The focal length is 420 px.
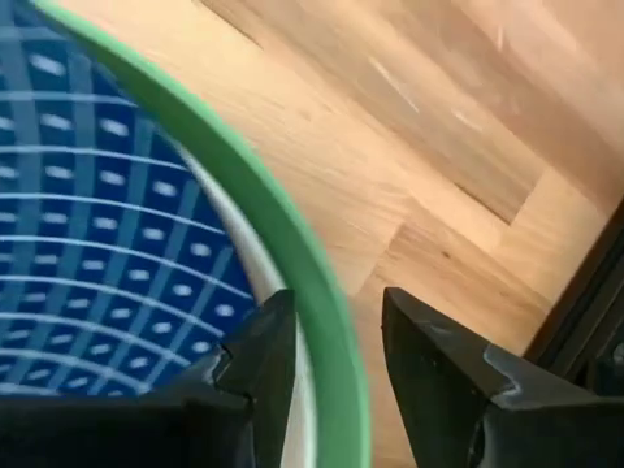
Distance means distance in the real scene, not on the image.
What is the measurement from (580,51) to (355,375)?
0.15m

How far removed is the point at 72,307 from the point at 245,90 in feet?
0.29

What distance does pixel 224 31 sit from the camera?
131mm

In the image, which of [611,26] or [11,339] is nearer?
[11,339]

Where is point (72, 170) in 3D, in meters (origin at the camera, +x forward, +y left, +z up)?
(0.119, 0.069, 0.018)

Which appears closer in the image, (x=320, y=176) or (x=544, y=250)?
(x=320, y=176)

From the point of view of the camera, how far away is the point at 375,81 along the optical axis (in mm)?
147

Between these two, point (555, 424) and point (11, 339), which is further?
point (11, 339)

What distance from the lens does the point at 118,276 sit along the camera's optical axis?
0.426 feet

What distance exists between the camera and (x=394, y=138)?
0.501ft

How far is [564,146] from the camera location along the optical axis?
17.2 cm

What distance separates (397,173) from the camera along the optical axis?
0.15 metres

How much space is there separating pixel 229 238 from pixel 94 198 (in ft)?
0.14

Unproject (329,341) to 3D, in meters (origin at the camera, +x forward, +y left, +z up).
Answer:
(0.142, -0.006, -0.036)

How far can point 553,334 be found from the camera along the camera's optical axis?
17.9 centimetres

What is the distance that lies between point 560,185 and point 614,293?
1.86 inches

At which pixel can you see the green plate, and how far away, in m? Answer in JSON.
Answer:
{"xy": [278, 247], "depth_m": 0.133}

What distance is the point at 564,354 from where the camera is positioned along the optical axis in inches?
6.70
